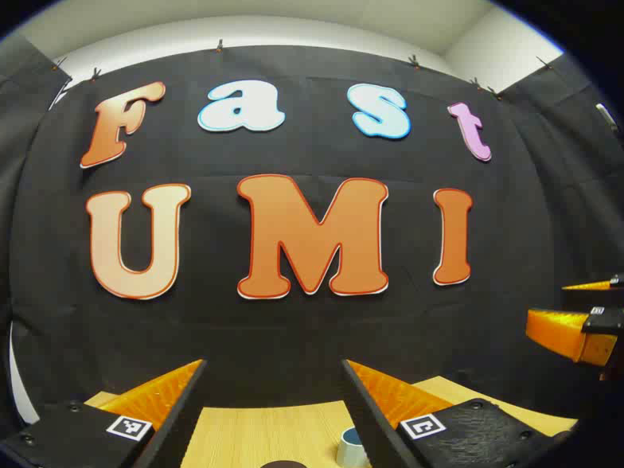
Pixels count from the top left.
Input: Need depth of the point at [57, 273] from the camera. Answer in inches.
Output: 16.5 in
Input: The wooden desk @ [242, 438] is it farther from camera than the point at [403, 249]? Write 1 for yes and 0 for no.
Output: 0
Input: The point at [238, 420]: more than 9 in from the lens or not? Write 1 for yes and 0 for no.
Output: 1
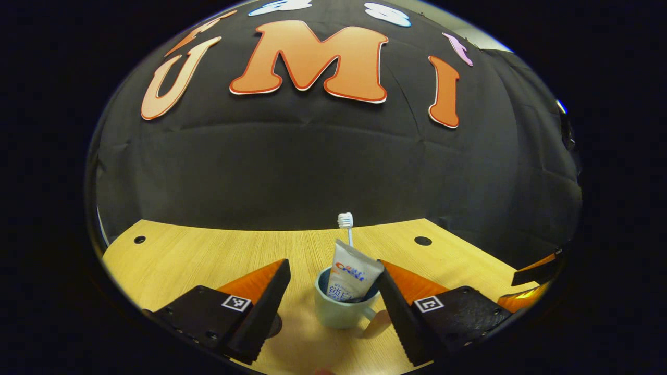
Input: Need depth of the point at [387, 139] from the camera. Answer in inches.
Output: 15.5 in
Input: The point at [436, 159] is it farther from camera than the point at [395, 255]? Write 1 for yes and 0 for no.
Output: 1
Input: The point at [272, 176]: more than 32 in from the lens or not? Write 1 for yes and 0 for no.
Output: 0
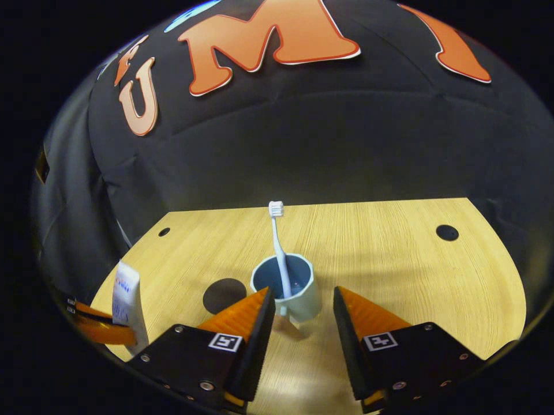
Input: Need depth of the light wood-grain counter @ [392, 265] from the camera. Answer in inches.
Output: 9.9 in
Input: The point at [384, 328] is it farther from camera than the round dark coaster @ [223, 294]? Write 1 for yes and 0 for no.
Output: 0
Input: The point at [294, 219]: more than 10 in from the lens or not? Write 1 for yes and 0 for no.
Output: 1
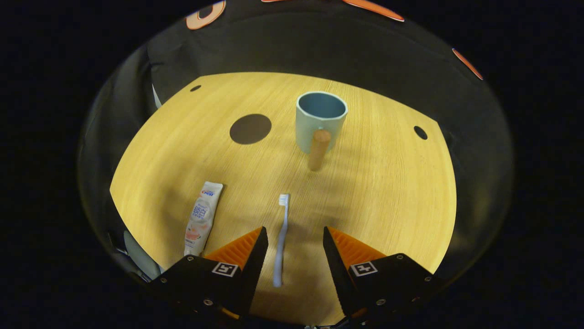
Input: Need depth of the pale toothbrush @ [281, 237] from the camera. Answer in inches.
Output: 7.4 in
Input: The white toothpaste tube @ [200, 219] is it farther from camera than the wooden desktop @ [388, 183]? Write 1 for yes and 0 for no.
Output: 0
Input: The dark round coaster @ [250, 129]: more than 28 in from the lens or not? Write 1 for yes and 0 for no.
Output: 0
